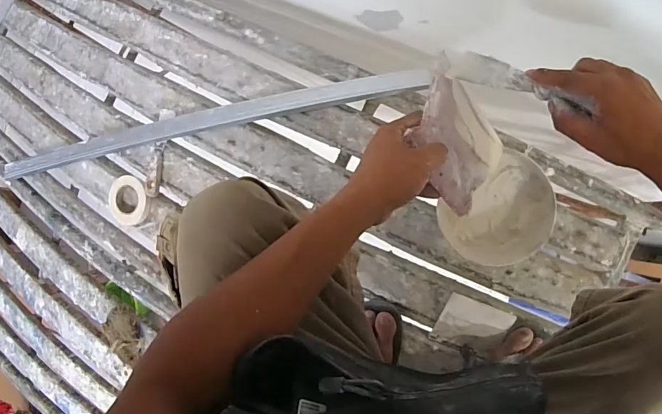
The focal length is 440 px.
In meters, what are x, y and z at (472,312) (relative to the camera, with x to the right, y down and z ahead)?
(0.214, 0.168, 0.649)

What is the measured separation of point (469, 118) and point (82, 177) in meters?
0.756

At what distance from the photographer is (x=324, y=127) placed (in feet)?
2.290

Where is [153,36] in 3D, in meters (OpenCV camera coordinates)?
(-0.363, -0.313, 0.769)

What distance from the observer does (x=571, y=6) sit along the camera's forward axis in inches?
15.32

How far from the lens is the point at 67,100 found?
0.809 meters

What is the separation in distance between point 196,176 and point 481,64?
1.736 feet

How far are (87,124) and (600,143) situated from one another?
89.7cm

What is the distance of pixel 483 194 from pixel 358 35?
43.3 cm

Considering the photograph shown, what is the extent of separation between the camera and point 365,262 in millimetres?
689

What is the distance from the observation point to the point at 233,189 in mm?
382

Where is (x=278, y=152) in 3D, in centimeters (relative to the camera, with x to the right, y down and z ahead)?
(-8.8, -8.8, 72.7)

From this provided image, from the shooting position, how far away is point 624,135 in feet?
0.978

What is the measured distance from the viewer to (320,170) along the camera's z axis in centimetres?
71.6

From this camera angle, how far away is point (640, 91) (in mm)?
292

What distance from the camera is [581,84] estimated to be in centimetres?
32.6
